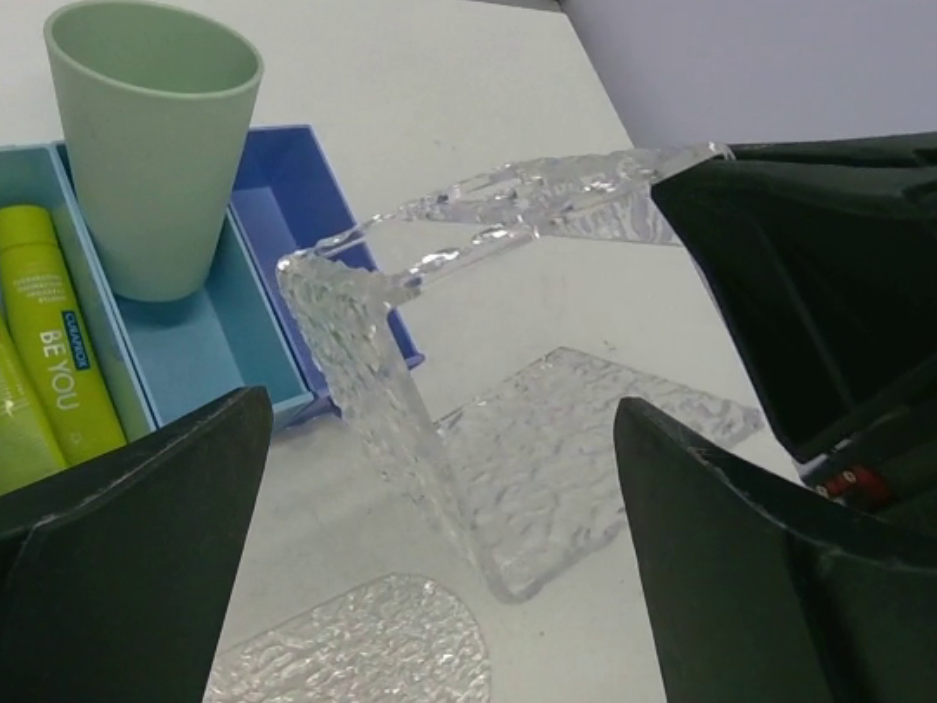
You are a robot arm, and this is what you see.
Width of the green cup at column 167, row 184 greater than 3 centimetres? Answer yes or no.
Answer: yes
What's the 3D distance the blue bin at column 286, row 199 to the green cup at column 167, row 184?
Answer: 16.0 centimetres
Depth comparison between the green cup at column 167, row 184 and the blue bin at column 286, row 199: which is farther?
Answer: the blue bin
